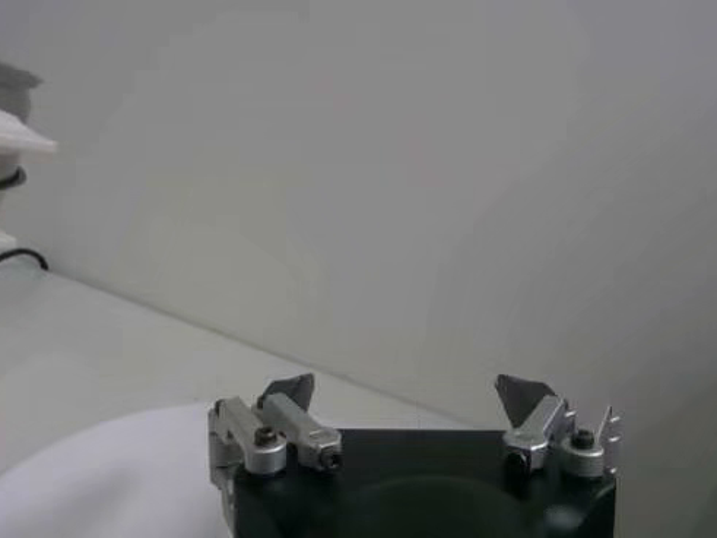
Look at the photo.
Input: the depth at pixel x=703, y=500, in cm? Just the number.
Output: 55.1
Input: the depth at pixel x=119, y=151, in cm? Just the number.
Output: 56.8
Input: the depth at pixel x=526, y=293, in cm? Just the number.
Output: 53.5
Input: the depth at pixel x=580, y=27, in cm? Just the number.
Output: 47.9
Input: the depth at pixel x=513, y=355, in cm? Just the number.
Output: 55.0
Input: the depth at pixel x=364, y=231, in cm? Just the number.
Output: 54.6
